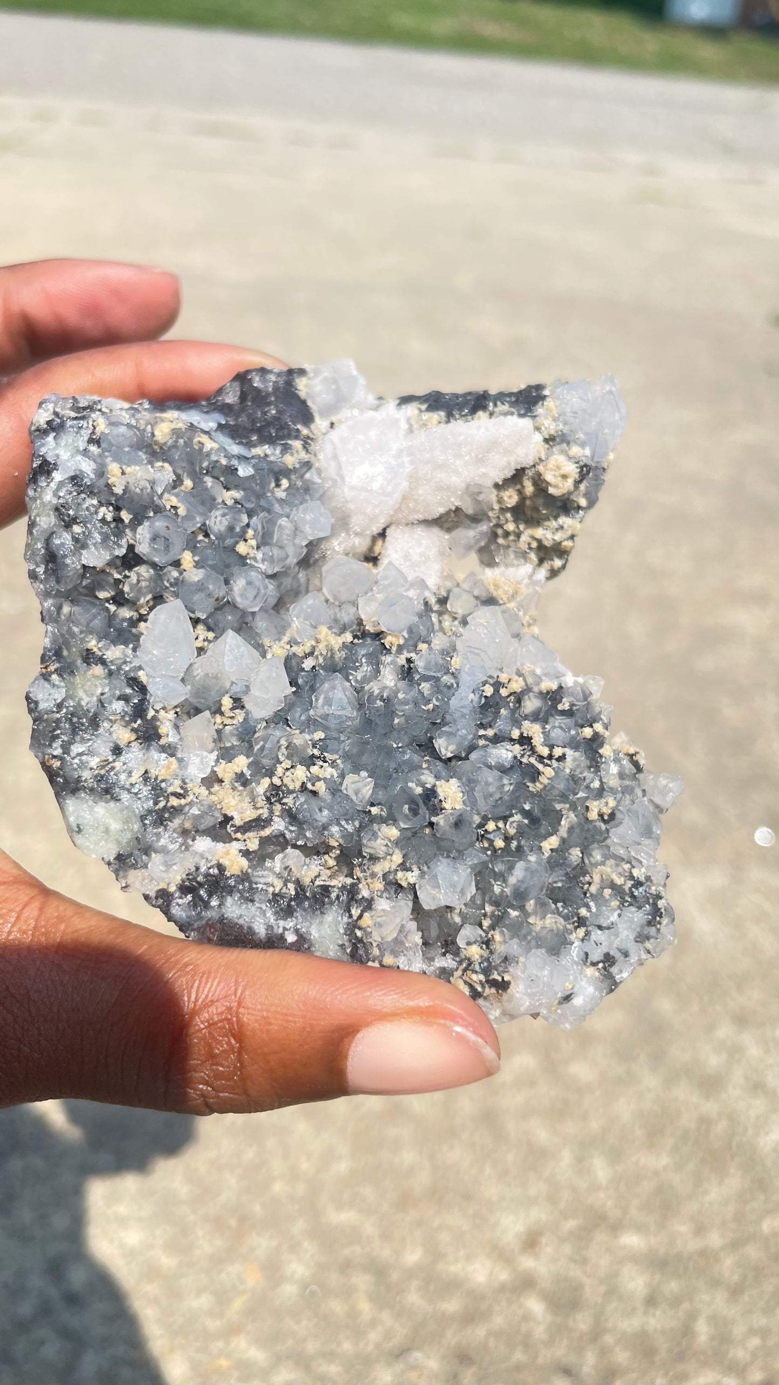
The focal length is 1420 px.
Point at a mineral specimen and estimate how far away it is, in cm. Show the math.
Location: (344, 677)
Opposite edges: (56, 395), (621, 977)
Size in the image = sqrt((621 - 56)^2 + (977 - 395)^2) = 811 px
True size ≈ 11.0 cm
Distance from the camera = focal length * true size / size in the image = 1420 * 11.0 / 811 = 19.3 cm
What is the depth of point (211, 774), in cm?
19.0
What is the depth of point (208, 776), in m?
0.190
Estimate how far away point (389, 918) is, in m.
0.187
